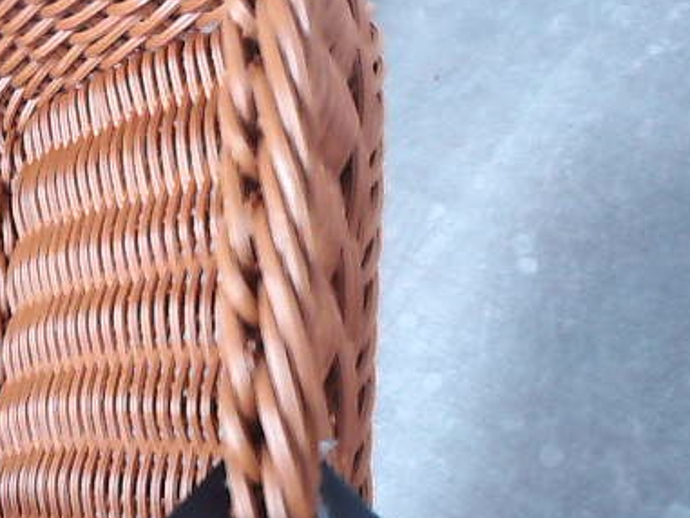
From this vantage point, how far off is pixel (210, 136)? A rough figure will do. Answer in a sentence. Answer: From the viewpoint of this photo, pixel (210, 136) is 0.23 m away.
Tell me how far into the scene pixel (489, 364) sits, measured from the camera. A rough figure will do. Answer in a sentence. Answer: The distance from the camera to pixel (489, 364) is 0.44 m.
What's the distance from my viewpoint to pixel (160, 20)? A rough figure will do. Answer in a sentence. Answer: From the lens, pixel (160, 20) is about 0.24 m away.
